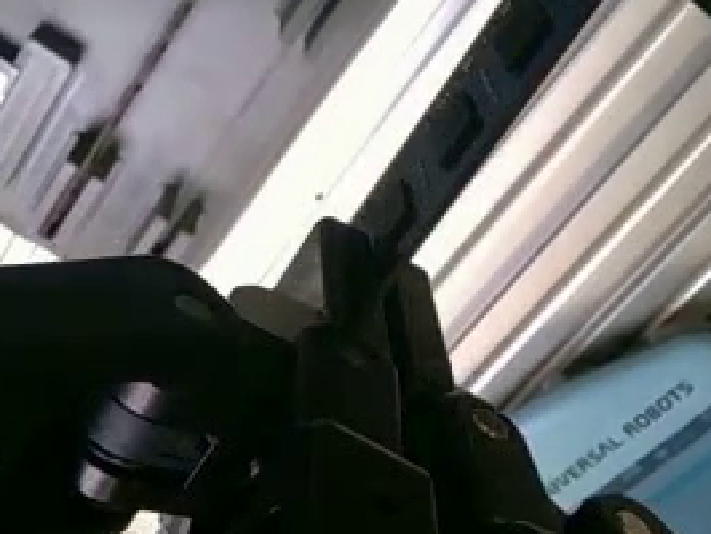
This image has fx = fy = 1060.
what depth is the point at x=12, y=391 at approx. 9.0 cm
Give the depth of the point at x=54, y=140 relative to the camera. approx. 37.3 cm
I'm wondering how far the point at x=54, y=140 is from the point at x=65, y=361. approx. 29.4 cm
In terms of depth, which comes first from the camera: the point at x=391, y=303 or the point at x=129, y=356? the point at x=129, y=356
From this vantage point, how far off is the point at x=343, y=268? approx. 14.2 cm
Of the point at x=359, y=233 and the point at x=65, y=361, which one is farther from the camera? the point at x=359, y=233
